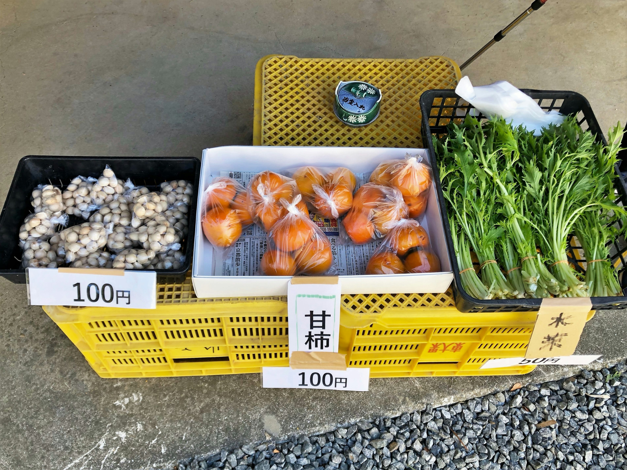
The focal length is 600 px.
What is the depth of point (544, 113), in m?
0.99
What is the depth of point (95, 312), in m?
0.81
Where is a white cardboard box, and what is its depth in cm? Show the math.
Pixel: (303, 159)
Edges: (197, 210), (444, 236)
Size in the image = √((444 − 197)² + (236 − 210)²) = 248 px
Real size ≈ 36.8 cm
Distance from the camera = focal length × real size / size in the image = 600 × 36.8 / 248 = 89.0 cm
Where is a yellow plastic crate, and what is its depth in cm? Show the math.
Pixel: (266, 337)
Edges: (55, 322), (529, 337)
Size in the image = √((529 − 55)² + (337 − 322)²) = 474 px
Real size ≈ 71.7 cm
Distance from the camera = focal length × real size / size in the image = 600 × 71.7 / 474 = 90.8 cm
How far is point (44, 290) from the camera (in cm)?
78.9
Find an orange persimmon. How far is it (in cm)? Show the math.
Pixel: (271, 187)
Edges: (250, 186), (294, 188)
Size in the image = √((294 − 250)² + (188 − 186)²) = 44 px
Real size ≈ 6.7 cm
Distance from the camera = focal length × real size / size in the image = 600 × 6.7 / 44 = 91.4 cm
